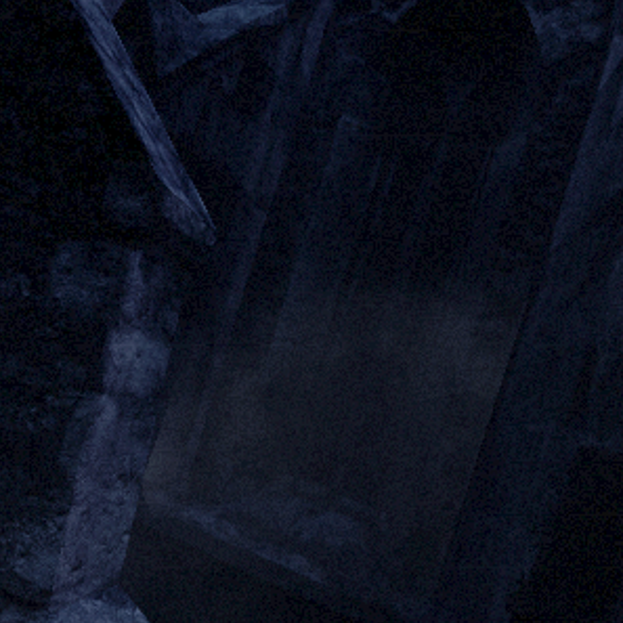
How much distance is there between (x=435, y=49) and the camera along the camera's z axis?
5208mm

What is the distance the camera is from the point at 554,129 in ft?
14.6

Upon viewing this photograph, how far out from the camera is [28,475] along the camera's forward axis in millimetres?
2569

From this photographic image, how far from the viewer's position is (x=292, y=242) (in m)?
5.05

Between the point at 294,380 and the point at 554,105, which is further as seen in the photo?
the point at 294,380

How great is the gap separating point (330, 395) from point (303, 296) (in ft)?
2.44

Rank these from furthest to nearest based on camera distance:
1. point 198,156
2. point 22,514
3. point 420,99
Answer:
point 420,99 → point 198,156 → point 22,514

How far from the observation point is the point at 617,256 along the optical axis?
2759mm

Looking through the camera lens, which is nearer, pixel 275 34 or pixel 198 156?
pixel 198 156

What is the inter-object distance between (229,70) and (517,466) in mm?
3033

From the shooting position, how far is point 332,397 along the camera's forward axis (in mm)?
4909

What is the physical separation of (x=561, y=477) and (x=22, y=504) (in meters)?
2.16

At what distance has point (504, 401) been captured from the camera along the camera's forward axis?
3765mm

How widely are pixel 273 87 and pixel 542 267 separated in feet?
7.34

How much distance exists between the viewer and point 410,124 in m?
5.19

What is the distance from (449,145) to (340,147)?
2.51ft

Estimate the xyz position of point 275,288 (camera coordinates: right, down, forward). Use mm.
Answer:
(-263, -127, 5015)

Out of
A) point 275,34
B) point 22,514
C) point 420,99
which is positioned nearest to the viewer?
point 22,514

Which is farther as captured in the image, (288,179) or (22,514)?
(288,179)

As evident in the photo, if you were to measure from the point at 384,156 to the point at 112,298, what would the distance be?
120 inches

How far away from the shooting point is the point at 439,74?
5.19 m

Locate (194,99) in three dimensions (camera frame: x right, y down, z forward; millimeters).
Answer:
(-709, -1216, 4349)

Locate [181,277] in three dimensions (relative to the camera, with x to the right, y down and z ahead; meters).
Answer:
(-0.61, -0.13, 3.20)
